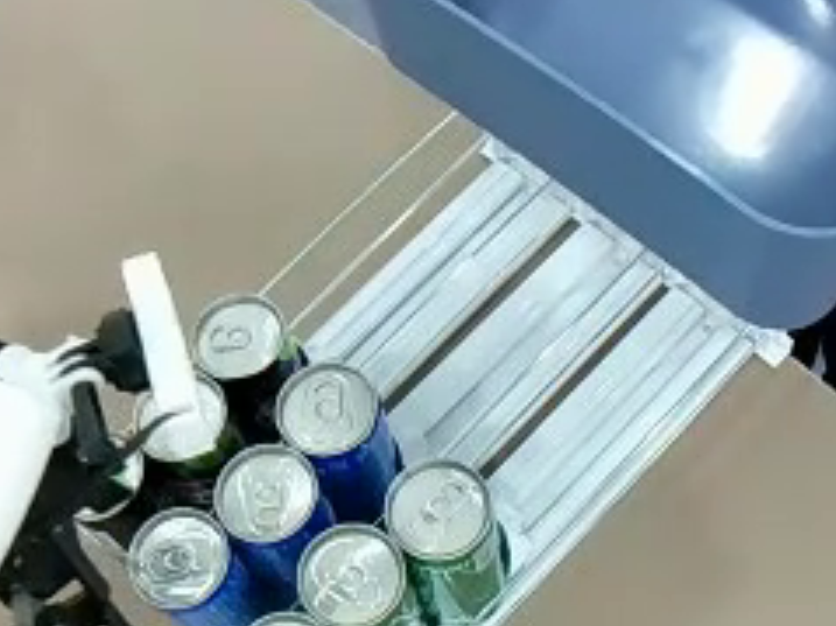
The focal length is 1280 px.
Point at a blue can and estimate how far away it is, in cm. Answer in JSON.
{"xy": [327, 410], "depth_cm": 62.9}
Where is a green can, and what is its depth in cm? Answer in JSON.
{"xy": [442, 522], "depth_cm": 60.1}
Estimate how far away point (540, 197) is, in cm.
81.5
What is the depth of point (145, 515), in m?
0.661
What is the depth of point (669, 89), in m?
0.571
